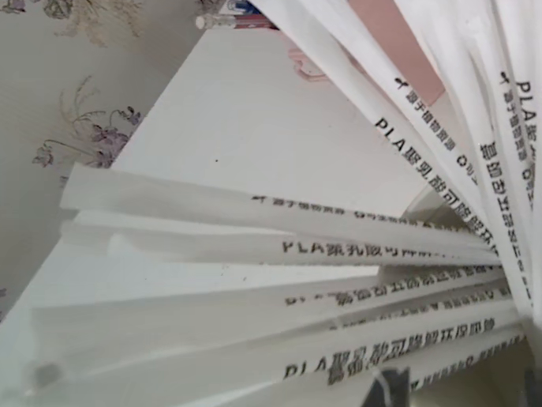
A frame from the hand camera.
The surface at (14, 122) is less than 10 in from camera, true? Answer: Nope
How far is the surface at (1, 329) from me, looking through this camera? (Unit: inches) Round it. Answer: 24 in
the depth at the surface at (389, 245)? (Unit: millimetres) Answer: 205 mm
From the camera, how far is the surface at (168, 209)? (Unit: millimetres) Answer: 190 mm
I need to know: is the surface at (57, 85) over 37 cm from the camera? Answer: Yep
